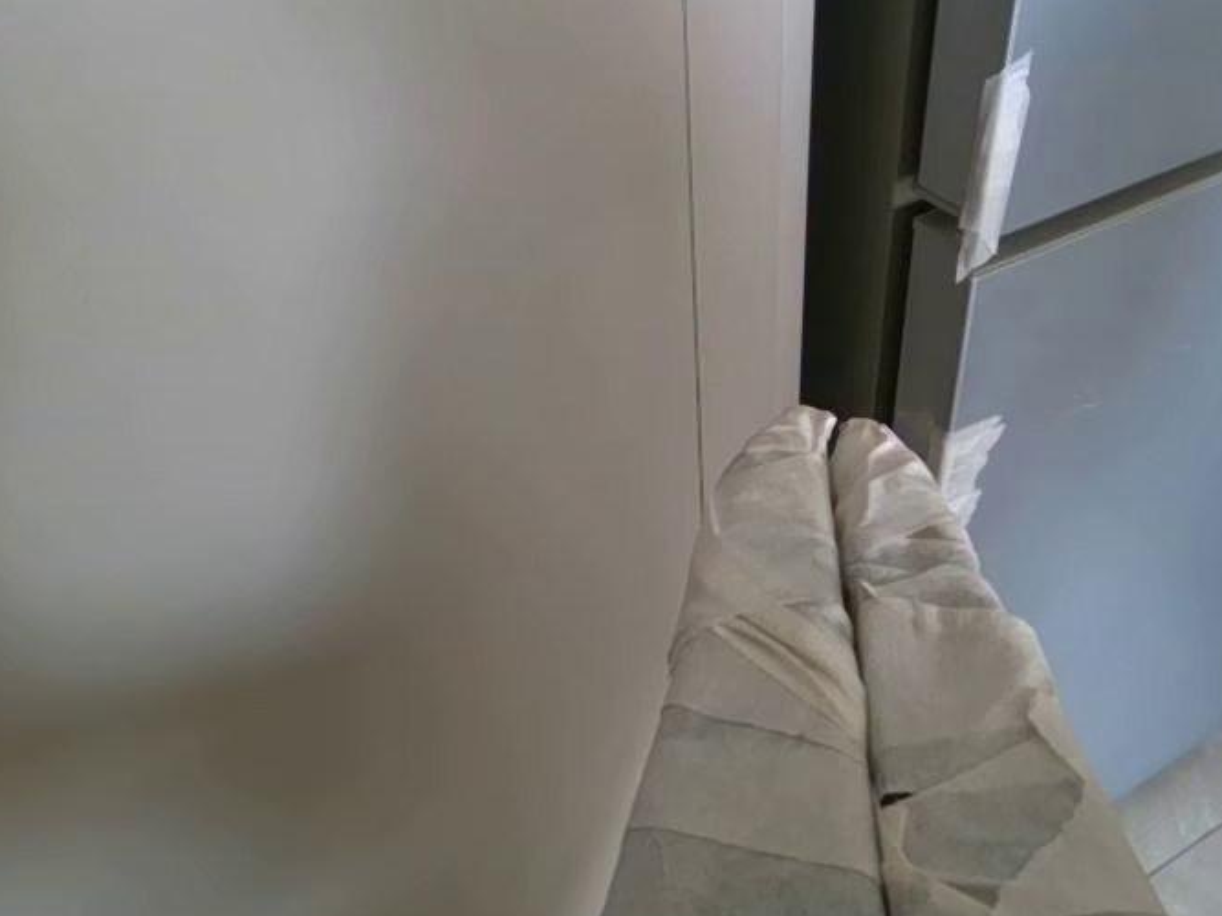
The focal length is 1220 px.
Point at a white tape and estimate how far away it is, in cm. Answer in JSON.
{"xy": [1010, 85], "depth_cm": 50.5}
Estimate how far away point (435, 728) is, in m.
0.70
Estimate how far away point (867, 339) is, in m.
0.66
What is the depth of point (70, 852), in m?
0.61
